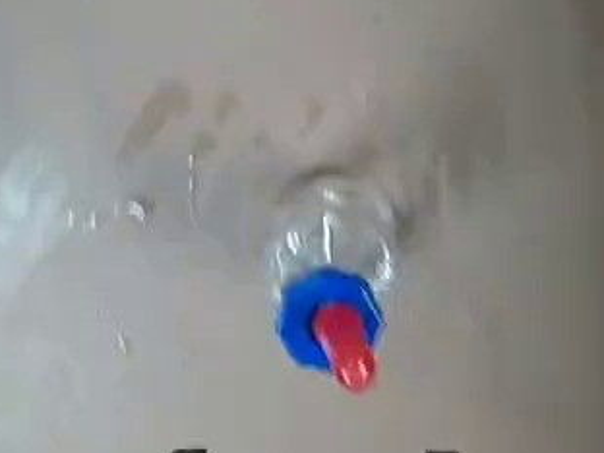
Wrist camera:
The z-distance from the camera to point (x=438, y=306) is 36.1 cm.
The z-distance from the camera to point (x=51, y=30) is 33.6 cm.
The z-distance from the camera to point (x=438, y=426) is 38.1 cm.
